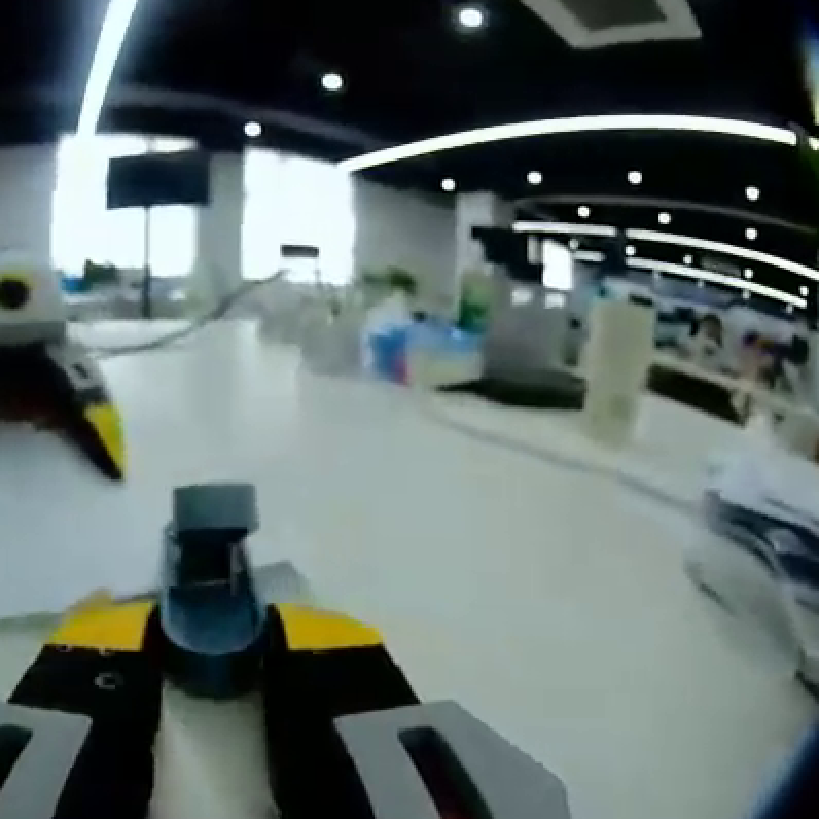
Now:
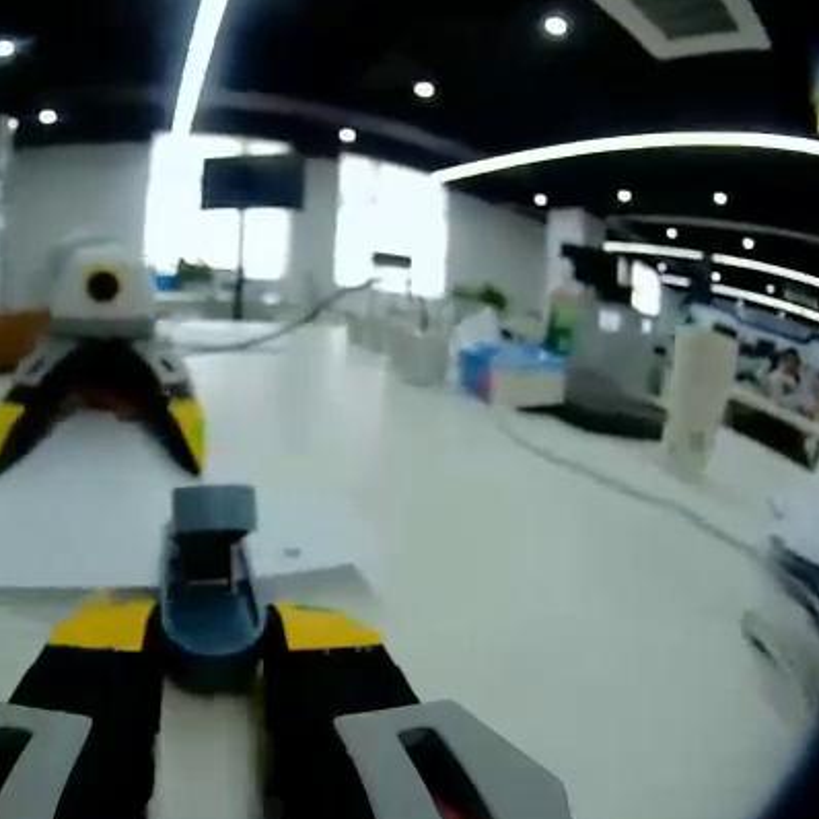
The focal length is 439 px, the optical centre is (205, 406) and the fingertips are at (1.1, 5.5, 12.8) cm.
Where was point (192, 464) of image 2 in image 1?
[113, 469]
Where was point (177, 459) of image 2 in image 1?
[98, 466]
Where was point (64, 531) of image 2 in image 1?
out of view
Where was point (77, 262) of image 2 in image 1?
out of view
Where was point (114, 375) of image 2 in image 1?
[28, 384]
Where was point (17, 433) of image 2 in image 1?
out of view
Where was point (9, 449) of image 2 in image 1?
out of view
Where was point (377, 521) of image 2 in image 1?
[307, 512]
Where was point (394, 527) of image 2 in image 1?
[324, 517]
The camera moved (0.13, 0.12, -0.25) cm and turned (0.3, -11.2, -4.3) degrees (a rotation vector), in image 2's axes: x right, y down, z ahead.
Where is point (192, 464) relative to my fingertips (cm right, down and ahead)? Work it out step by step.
Match in image 1: (113, 469)
Lens distortion: small
With the camera's turn undone = (113, 469) rotated by (-0.3, 11.2, 4.3) degrees = (196, 466)
Disparity in x = 196 - 192 = 4 px, too small to triangulate
Depth by eye ≈ 23.9 cm
Right of the camera = (x - centre x) * depth / focal length = (192 - 205) * 23.9 / 439 = -0.7 cm
Down from the camera = (y - centre y) * depth / focal length = (464 - 406) * 23.9 / 439 = 3.2 cm
Offset = (right, down, depth) - fingertips = (-0.7, 3.2, 23.9) - (1.1, 5.5, 12.8) = (-1.8, -2.3, 11.1) cm
Between the fingers? no
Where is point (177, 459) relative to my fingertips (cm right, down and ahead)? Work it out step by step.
Match in image 1: (98, 466)
Lens distortion: small
With the camera's turn undone = (98, 466) rotated by (-0.3, 11.2, 4.3) degrees = (182, 462)
Disparity in x = 182 - 177 = 5 px, too small to triangulate
Depth by eye ≈ 25.2 cm
Right of the camera = (x - centre x) * depth / focal length = (177 - 205) * 25.2 / 439 = -1.6 cm
Down from the camera = (y - centre y) * depth / focal length = (459 - 406) * 25.2 / 439 = 3.0 cm
Offset = (right, down, depth) - fingertips = (-1.6, 3.0, 25.2) - (1.1, 5.5, 12.8) = (-2.7, -2.5, 12.4) cm
Between the fingers? no
